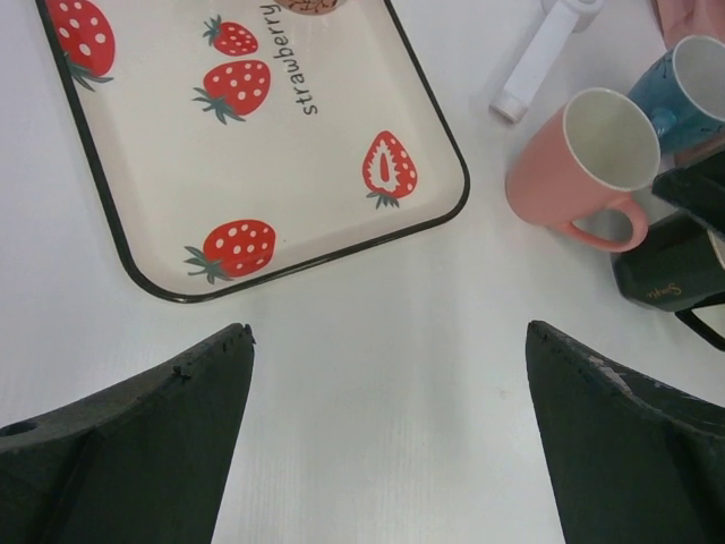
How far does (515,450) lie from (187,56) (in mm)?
394

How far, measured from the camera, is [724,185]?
24.3 cm

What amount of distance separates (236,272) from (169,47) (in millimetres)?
187

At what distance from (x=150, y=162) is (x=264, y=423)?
0.655ft

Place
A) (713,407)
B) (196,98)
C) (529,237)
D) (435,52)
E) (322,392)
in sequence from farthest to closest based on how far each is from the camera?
(435,52), (529,237), (196,98), (322,392), (713,407)

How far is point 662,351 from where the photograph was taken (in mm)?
413

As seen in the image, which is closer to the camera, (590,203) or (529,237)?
(590,203)

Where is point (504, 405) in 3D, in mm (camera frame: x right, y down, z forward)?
(110, 103, 369)

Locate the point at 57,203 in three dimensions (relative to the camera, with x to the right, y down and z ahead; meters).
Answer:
(-0.203, -0.046, 0.337)

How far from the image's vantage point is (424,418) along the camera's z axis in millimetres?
353

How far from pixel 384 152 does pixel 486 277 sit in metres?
0.13

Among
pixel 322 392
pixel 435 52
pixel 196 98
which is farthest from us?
pixel 435 52

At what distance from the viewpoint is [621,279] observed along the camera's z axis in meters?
0.40

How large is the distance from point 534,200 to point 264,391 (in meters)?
0.25

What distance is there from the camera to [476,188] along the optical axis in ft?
1.36

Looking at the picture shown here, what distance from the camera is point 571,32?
0.47 meters

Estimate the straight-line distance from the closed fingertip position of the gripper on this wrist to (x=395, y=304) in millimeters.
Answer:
223

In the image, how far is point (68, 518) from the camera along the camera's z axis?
0.219 feet

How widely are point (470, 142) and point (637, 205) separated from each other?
151 mm

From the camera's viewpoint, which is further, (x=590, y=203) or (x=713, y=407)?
(x=590, y=203)

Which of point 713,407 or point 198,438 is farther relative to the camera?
point 198,438

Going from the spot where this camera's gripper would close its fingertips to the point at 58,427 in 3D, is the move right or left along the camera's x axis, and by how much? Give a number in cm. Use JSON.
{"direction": "left", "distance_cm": 5.4}

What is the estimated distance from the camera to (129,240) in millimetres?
338

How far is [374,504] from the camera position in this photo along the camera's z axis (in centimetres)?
33.1

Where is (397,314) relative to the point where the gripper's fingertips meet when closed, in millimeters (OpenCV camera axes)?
(19, 13, 220)

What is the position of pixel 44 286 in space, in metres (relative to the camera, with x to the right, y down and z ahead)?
(-0.202, 0.009, 0.323)

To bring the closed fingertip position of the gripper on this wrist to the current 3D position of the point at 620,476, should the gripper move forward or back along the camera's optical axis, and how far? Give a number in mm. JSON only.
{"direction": "back", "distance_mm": 64}
